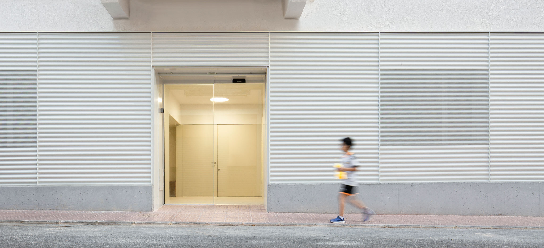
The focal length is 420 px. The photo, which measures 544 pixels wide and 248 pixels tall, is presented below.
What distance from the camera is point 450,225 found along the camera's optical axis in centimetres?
871

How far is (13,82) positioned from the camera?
1023 centimetres

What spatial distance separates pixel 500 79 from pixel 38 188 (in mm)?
11533

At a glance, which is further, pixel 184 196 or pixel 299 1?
pixel 184 196

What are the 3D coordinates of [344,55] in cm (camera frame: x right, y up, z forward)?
(180, 170, 1038)

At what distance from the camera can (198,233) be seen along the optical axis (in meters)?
7.37

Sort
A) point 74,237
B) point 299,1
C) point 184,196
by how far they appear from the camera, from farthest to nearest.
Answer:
point 184,196
point 299,1
point 74,237

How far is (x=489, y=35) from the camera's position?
34.2 feet

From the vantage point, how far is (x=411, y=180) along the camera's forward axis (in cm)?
1031

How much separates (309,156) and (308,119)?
0.91m

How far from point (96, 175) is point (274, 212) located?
14.3ft

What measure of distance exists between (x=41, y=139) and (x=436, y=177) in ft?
31.6

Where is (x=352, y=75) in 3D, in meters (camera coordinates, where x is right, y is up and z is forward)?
(1.97, 1.18, 10.37)

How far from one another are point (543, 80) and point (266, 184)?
24.2 feet

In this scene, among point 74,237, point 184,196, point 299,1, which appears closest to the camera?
point 74,237

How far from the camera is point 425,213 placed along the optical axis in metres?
10.2

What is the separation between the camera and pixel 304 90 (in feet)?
33.8

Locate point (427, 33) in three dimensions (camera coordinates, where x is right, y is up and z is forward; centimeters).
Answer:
(386, 224, 1043)

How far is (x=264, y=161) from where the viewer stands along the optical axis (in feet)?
36.6

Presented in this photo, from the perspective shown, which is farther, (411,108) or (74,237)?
(411,108)

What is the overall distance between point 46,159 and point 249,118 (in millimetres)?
5156

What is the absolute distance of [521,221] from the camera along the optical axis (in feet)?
31.4
